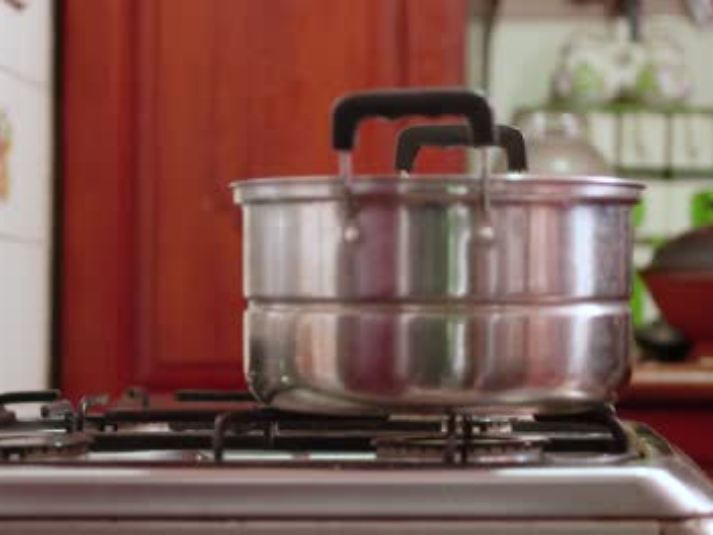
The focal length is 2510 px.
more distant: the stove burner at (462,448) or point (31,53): point (31,53)
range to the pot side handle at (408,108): 1.67 m
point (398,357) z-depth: 1.68 m
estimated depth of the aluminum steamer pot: 1.68 m
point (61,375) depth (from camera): 3.32 m
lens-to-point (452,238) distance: 1.67 m
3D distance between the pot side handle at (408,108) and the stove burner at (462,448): 0.23 m
